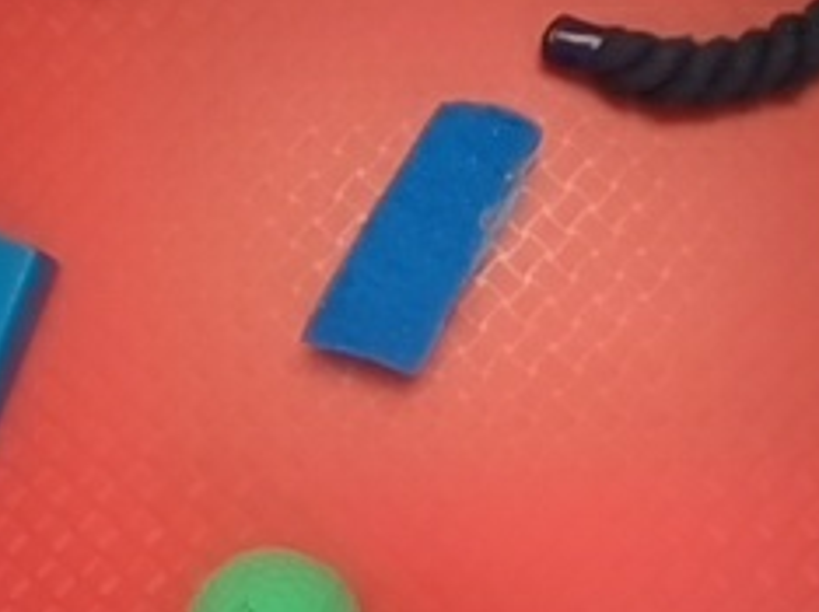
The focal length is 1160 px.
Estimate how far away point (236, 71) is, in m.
0.304
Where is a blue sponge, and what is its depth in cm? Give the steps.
Position in the image: (418, 253)
Edges: (358, 359), (495, 111)
Size in pixels = sqrt((495 - 358)^2 + (359 - 111)^2) = 283 px
Real size: about 7.0 cm
Distance = focal length * real size / size in pixels = 1160 * 7.0 / 283 = 28.7 cm
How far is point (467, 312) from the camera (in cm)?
30.0
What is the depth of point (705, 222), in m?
0.304
